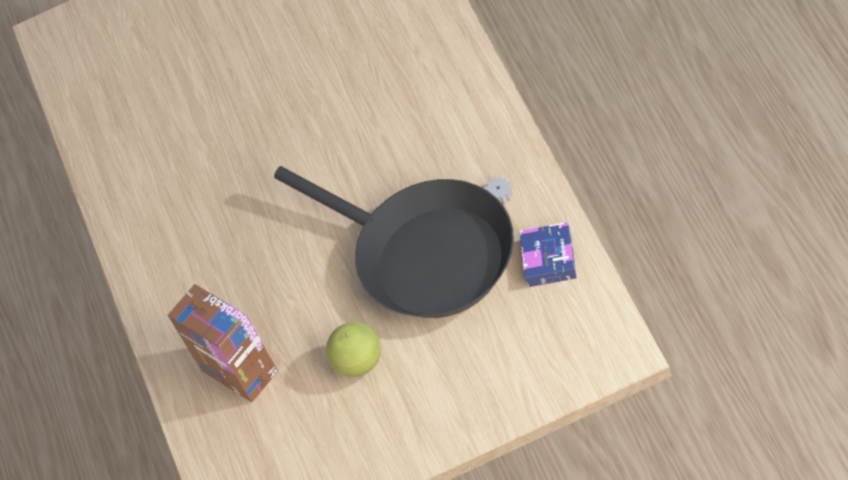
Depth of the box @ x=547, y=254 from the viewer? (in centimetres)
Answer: 337
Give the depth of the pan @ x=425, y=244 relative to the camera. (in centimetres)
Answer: 346
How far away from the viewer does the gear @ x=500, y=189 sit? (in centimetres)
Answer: 347
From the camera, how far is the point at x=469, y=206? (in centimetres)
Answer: 347
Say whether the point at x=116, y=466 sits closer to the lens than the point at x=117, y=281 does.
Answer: No
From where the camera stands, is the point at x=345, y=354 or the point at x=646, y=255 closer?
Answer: point at x=345, y=354
